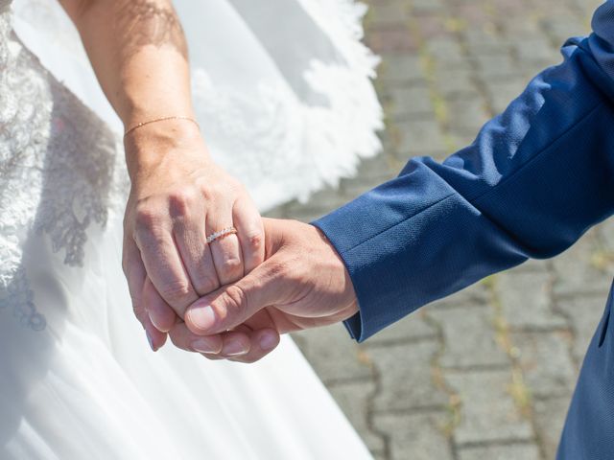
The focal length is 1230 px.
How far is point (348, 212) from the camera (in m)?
0.94
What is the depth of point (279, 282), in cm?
90.7
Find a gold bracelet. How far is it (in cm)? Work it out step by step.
Location: (159, 120)
Endpoints: (126, 130), (198, 122)
Size in pixels = sqrt((198 - 126)^2 + (130 - 122)^2) = 72 px
Real size ≈ 5.6 cm
Distance = focal length * real size / size in pixels = 1230 * 5.6 / 72 = 95.7 cm
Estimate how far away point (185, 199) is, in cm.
89.3
